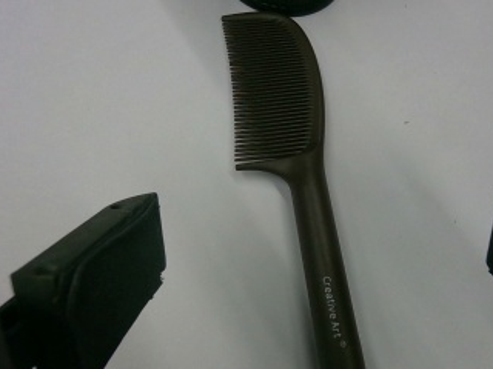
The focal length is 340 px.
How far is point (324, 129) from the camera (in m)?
0.182
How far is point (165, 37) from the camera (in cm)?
19.7
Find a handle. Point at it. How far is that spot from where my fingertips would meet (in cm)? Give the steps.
Where the fingertips would meet: pixel (323, 203), depth: about 11.2 cm
Handle: pixel (330, 300), depth: about 14.2 cm
Forward = object depth - fingertip depth = 14.2 - 11.2 = 3.0 cm
Right of the fingertips: about 0.5 cm
Down from the fingertips: about 4.3 cm
Distance = sqrt(forward^2 + right^2 + down^2) = sqrt(3.0^2 + 0.5^2 + 4.3^2) = 5.3 cm
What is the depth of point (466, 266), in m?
0.176
